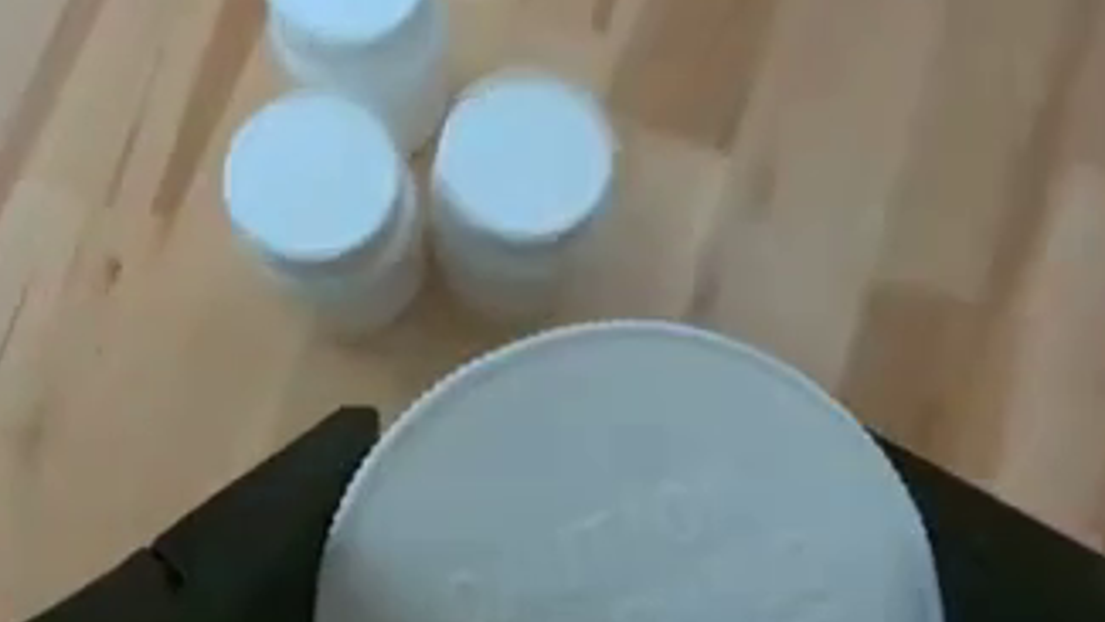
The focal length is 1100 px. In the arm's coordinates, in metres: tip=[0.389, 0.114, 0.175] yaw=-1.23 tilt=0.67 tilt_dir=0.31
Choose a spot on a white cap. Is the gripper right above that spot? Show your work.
White cap: pixel (627, 599)
Going straight down, the gripper lands at: (613, 476)
Offset right in the picture ≈ -0.002 m
Offset up in the picture ≈ -0.013 m
Picture right, in the arm's axes = (cos(yaw), sin(yaw)) = (cos(-1.23), sin(-1.23)) = (0.334, -0.942)
Picture up, in the arm's axes = (-sin(yaw), cos(yaw)) = (0.942, 0.334)
Move = offset right × picture right + offset up × picture up = -0.002 × (0.334, -0.942) + (-0.013) × (0.942, 0.334) = (-0.013, -0.002) m
New position = tip + move = (0.389, 0.114) + (-0.013, -0.002) = (0.376, 0.112) m
Length of the move = √((-0.013)² + (-0.002)²) = 0.013 m
Lined up (within 0.02 m)? 0.013 < 0.02, so yes
